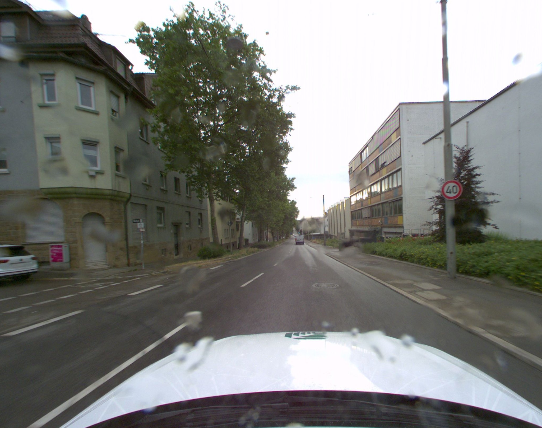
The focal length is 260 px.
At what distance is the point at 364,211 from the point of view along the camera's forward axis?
43.4 meters

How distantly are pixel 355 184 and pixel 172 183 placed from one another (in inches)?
1405

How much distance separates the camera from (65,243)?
50.6ft

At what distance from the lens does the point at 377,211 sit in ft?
120

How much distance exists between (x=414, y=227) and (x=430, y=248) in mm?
19029

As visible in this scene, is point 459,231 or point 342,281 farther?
point 459,231

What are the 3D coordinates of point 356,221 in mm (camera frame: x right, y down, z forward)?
(17551, 1505, 50367)

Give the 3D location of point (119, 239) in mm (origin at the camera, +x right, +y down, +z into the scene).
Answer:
(-9131, 1641, 17001)

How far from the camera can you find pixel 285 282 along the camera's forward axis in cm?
826

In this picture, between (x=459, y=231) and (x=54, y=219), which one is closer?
(x=459, y=231)

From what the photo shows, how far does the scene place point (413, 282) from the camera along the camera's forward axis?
22.4ft

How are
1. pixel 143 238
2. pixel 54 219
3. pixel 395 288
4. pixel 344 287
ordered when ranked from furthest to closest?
pixel 143 238
pixel 54 219
pixel 344 287
pixel 395 288

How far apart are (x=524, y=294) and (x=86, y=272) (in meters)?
18.0

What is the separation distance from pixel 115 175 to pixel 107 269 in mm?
5368

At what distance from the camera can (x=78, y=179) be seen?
1517cm

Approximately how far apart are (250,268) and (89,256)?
9.76 metres

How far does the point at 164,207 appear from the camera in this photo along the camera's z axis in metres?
22.9

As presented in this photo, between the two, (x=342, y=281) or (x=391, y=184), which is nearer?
(x=342, y=281)

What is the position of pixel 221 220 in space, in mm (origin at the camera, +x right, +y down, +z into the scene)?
(-6971, 986, 39135)

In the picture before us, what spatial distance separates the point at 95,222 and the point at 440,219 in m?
19.5

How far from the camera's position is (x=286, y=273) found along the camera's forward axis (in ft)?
34.2

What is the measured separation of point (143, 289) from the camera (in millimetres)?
8970

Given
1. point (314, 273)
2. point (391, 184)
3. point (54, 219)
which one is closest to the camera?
point (314, 273)
